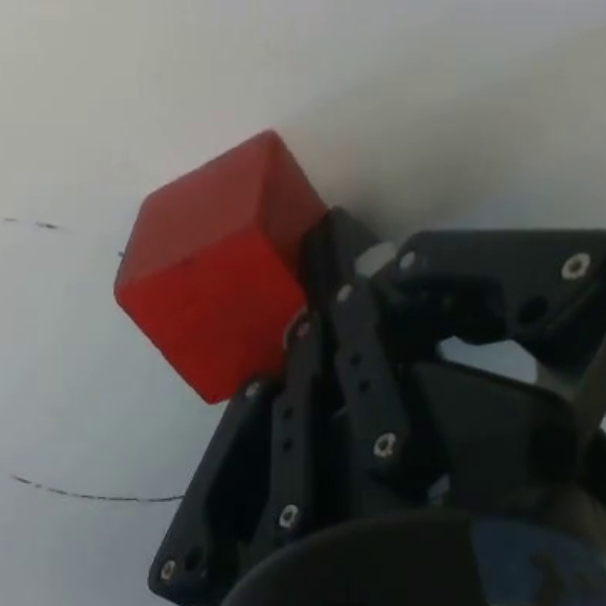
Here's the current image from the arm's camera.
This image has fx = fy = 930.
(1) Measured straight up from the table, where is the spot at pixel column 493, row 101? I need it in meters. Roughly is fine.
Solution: 0.00 meters
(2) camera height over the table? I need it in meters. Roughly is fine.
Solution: 0.24 meters
